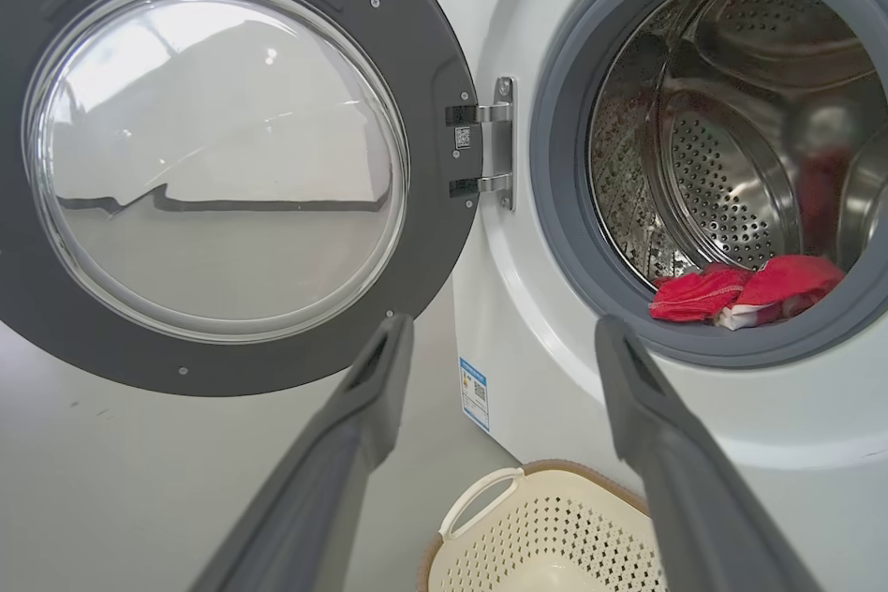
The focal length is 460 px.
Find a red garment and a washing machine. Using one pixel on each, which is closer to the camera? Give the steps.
Red garment: at (695, 295), depth ≈ 44.4 cm
Washing machine: at (232, 134), depth ≈ 37.6 cm
Comparison: 37.6 < 44.4
Answer: washing machine
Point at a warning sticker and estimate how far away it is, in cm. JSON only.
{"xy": [474, 387], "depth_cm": 70.5}
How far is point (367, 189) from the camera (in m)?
0.45
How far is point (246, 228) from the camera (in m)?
0.41
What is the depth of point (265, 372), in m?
0.46
